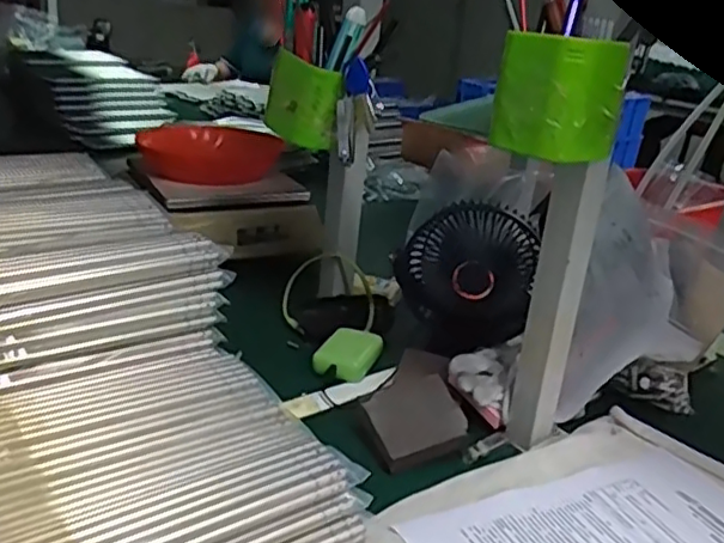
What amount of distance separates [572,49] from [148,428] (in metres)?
0.386

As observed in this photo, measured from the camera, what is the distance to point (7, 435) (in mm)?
477

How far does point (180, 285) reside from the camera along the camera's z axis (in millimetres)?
577

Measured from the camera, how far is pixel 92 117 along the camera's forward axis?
69.45 inches

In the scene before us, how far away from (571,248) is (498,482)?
8.04 inches

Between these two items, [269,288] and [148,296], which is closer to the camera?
[148,296]

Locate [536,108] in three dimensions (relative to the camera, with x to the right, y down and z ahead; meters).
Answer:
(0.120, -0.112, 0.490)

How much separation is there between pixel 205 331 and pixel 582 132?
33.7 cm

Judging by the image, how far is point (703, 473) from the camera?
645 mm

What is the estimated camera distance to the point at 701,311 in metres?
0.718

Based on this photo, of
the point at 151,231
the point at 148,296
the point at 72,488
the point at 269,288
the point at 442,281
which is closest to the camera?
the point at 72,488

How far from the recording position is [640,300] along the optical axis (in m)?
0.666

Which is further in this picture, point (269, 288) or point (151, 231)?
point (269, 288)

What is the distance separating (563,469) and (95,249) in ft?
1.436

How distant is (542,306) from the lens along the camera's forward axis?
60.5 centimetres

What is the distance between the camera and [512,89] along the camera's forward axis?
503mm

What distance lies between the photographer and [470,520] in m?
0.552

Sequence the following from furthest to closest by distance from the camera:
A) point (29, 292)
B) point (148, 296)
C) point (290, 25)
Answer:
point (290, 25) > point (148, 296) > point (29, 292)

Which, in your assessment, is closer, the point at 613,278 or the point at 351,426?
the point at 351,426

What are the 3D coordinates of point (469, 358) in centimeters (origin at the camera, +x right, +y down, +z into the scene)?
(10.3, 8.3, 68.4)

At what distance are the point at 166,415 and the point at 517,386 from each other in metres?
0.318

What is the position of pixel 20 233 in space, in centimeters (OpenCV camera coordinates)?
(-27.4, -3.0, 57.3)

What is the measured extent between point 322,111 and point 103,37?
217.0 centimetres
